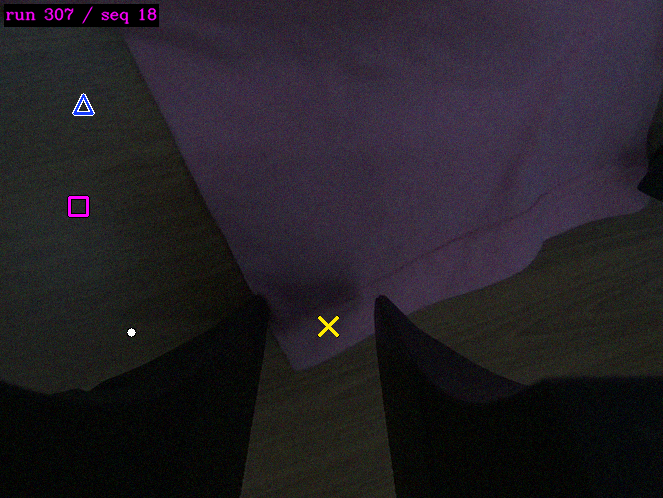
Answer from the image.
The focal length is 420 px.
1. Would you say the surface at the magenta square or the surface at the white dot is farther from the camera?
My answer is the surface at the white dot.
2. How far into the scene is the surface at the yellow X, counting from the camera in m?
Estimated at 0.166 meters.
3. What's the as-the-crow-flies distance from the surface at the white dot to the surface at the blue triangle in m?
0.074 meters or so.
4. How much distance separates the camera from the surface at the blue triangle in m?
Roughly 0.110 meters.
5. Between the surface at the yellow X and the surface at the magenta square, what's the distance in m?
It comes to 0.095 meters.
